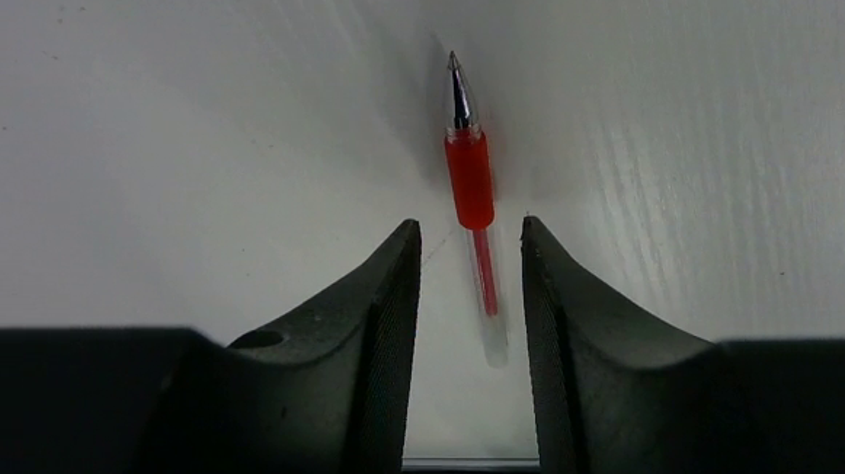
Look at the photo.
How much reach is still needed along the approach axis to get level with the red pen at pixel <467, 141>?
about 0.014 m
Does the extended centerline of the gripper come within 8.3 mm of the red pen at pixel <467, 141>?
no
